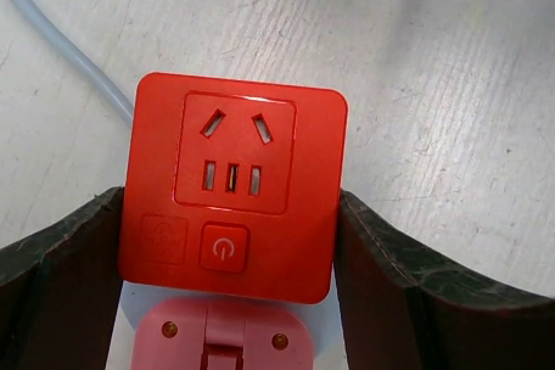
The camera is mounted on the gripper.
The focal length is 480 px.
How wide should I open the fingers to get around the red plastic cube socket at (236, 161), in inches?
~2.3 inches
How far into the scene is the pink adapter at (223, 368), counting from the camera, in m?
~0.168 meters
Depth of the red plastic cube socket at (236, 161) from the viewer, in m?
~0.131 meters
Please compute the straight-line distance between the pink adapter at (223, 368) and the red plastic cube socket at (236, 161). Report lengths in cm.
~8.3 centimeters
